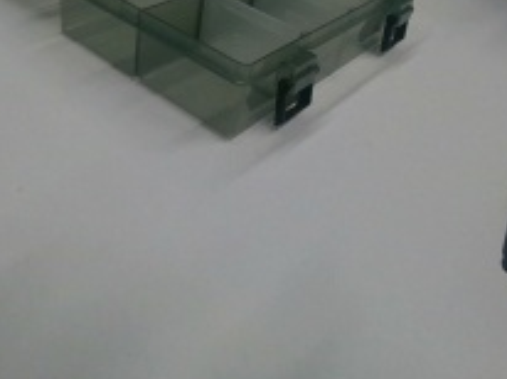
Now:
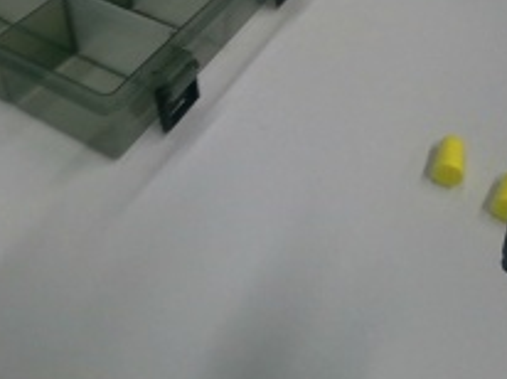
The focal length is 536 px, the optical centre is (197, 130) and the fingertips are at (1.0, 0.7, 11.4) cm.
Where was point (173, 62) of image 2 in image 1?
[298, 60]
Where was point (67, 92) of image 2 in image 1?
[207, 59]
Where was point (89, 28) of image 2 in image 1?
[217, 27]
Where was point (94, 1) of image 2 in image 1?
[231, 0]
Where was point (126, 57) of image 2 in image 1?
[249, 53]
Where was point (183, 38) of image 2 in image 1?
[310, 42]
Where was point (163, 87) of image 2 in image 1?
[288, 78]
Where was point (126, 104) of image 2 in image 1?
[253, 86]
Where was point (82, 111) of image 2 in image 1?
[216, 81]
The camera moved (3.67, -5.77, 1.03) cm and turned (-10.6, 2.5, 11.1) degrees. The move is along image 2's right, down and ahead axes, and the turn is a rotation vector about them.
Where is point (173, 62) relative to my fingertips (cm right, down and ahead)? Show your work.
In image 1: (298, 60)
Lens distortion: small
Without the rotation = (298, 60) rotated by (10.6, -2.5, -11.1) degrees = (252, -60)
Shift in y = -60 − 62 = -122 px
Pixels from centre = -60 − 130 = -190 px
Depth = (focal length × move down − pixels from centre × move ahead) ÷ shift = (536 × (-5.77) − (-190) × 1.03) ÷ (-122) = (-3092.72 − (-195.7)) ÷ (-122) = -2897.02 ÷ (-122) = 23.7 cm
Right of the camera = (x − centre x) × depth ÷ focal length = (173 − 197) × 23.7 ÷ 536 = -1.1 cm
Down from the camera = (y − centre y) × depth ÷ focal length = (62 − 130) × 23.7 ÷ 536 = -3.0 cm
Offset = (right, down, depth) − fingertips = (-1.1, -3.0, 23.7) − (1.0, 0.7, 11.4) = (-2.1, -3.7, 12.3) cm
Between the fingers? no
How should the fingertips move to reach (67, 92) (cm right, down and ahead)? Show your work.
In image 1: (207, 59)
Lens distortion: small
Without the rotation = (207, 59) rotated by (10.6, -2.5, -11.1) degrees = (159, -43)
Shift in y = -43 − 92 = -135 px
Pixels from centre = -43 − 130 = -173 px
Depth = (focal length × move down − pixels from centre × move ahead) ÷ shift = (536 × (-5.77) − (-173) × 1.03) ÷ (-135) = (-3092.72 − (-178.19)) ÷ (-135) = -2914.53 ÷ (-135) = 21.6 cm
Right of the camera = (x − centre x) × depth ÷ focal length = (67 − 197) × 21.6 ÷ 536 = -5.2 cm
Down from the camera = (y − centre y) × depth ÷ focal length = (92 − 130) × 21.6 ÷ 536 = -1.5 cm
Offset = (right, down, depth) − fingertips = (-5.2, -1.5, 21.6) − (1.0, 0.7, 11.4) = (-6.2, -2.2, 10.2) cm
Between the fingers? no
